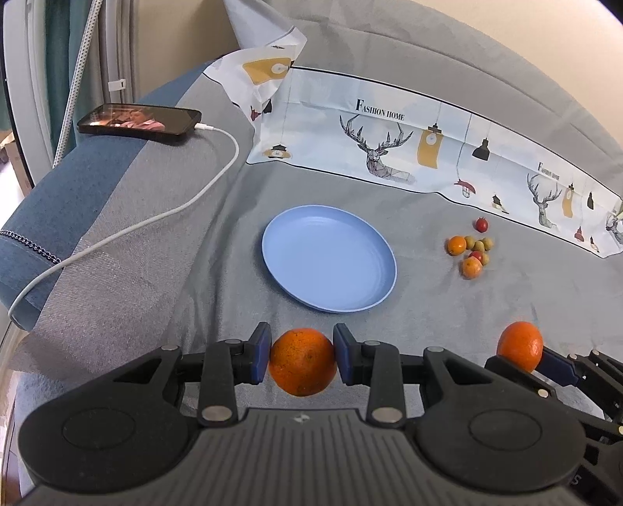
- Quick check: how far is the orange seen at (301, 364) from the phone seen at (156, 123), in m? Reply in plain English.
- Straight-line distance, the orange seen at (301, 364) to the phone seen at (156, 123): 0.310 m.
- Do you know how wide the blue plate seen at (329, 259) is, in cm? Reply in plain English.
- The blue plate seen at (329, 259) has a width of 19.6 cm.
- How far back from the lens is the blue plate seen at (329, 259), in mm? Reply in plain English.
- Measured from the camera, the blue plate seen at (329, 259) is 420 mm away.
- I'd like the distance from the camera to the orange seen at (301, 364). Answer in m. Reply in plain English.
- From the viewpoint of this photo, the orange seen at (301, 364) is 0.125 m away.
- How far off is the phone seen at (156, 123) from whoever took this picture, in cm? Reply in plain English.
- Measured from the camera, the phone seen at (156, 123) is 28.0 cm away.
